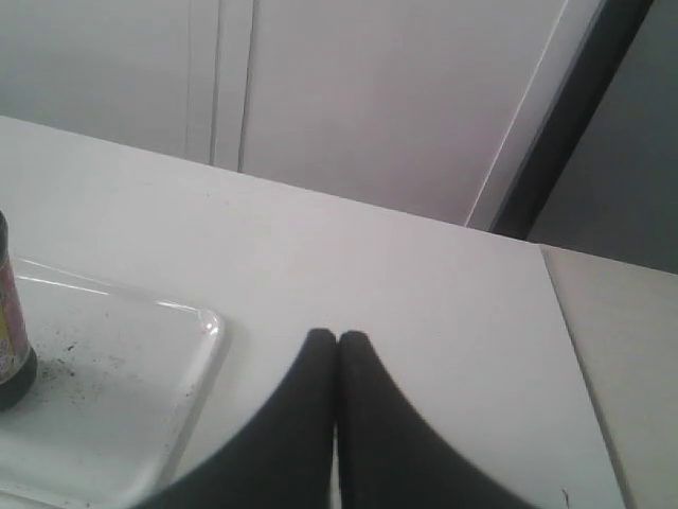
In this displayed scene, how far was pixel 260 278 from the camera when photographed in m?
0.557

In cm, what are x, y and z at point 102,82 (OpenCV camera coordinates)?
(-50.0, -31.9, 111.8)

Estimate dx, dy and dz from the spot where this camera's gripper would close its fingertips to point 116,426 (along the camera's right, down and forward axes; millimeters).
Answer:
(-167, 114, 277)

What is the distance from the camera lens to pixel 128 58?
1.077m

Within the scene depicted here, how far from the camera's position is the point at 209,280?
0.541 meters

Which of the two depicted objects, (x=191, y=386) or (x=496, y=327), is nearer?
(x=191, y=386)

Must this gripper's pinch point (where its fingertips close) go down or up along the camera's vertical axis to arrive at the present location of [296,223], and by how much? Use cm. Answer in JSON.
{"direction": "up", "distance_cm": 4.3}

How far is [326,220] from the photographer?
0.665m

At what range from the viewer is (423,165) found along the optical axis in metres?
1.109

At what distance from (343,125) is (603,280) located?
593mm

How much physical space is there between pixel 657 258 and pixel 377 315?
0.837 metres

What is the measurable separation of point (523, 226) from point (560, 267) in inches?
17.69

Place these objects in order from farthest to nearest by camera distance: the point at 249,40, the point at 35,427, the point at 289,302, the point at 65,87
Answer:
the point at 65,87
the point at 249,40
the point at 289,302
the point at 35,427

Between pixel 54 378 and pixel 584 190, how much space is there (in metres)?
0.978

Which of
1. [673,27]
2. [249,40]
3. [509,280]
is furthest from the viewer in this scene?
[249,40]

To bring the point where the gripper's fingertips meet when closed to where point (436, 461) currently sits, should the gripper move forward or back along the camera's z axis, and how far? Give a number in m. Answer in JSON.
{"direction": "back", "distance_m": 0.051}

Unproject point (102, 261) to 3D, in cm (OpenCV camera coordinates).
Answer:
(-23.9, 2.9, 53.3)

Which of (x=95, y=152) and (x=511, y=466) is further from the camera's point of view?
(x=95, y=152)

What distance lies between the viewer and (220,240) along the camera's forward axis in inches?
23.38

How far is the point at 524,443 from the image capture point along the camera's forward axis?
0.460 meters

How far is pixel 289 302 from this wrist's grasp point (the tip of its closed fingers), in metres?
0.422

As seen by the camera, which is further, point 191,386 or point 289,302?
point 289,302

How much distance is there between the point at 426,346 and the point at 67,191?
44.1cm

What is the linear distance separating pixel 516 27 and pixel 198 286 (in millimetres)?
735

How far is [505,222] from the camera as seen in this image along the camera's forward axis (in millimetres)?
1136

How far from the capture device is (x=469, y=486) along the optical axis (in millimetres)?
64

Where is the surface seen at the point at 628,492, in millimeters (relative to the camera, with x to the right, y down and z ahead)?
(246, 220, 445)
